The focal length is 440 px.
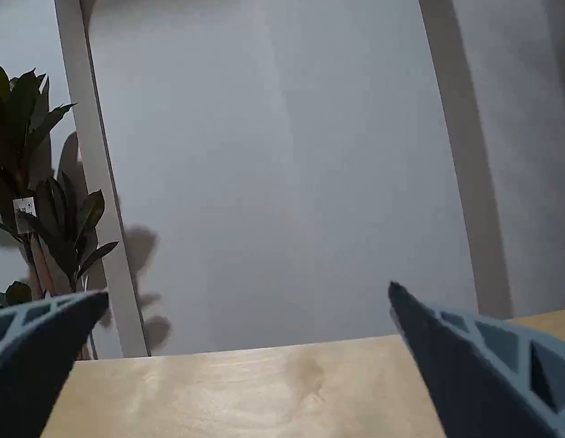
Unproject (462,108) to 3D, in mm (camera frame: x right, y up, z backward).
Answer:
(649, 384, -1551)

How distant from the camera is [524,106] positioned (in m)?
1.51

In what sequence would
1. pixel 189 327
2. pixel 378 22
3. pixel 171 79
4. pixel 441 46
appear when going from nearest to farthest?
pixel 378 22 < pixel 441 46 < pixel 171 79 < pixel 189 327

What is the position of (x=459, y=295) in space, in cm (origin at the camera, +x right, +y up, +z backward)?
(57.2, -25.0, -144.9)

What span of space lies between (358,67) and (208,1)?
687 mm

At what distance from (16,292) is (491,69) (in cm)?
177.6

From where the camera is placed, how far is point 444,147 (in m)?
1.40

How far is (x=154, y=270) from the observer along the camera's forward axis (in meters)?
1.82

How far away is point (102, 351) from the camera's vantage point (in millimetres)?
1688

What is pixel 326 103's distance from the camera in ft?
4.70

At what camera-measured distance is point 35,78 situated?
4.433ft

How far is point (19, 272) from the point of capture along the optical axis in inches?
67.21

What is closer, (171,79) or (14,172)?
(14,172)

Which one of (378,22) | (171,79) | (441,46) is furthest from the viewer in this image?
(171,79)

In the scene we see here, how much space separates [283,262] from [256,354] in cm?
121.0

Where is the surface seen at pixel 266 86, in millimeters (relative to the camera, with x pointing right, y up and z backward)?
(-54, 500, -1636)

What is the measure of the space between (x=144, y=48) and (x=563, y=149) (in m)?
1.63

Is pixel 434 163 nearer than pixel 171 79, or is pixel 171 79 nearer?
pixel 434 163

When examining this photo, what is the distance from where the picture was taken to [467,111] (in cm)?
154.9

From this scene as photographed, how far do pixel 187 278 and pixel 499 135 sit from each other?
1.30 metres

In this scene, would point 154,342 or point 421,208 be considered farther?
point 154,342

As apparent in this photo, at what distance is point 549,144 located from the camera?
59.74 inches

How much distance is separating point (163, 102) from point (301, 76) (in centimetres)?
61.5
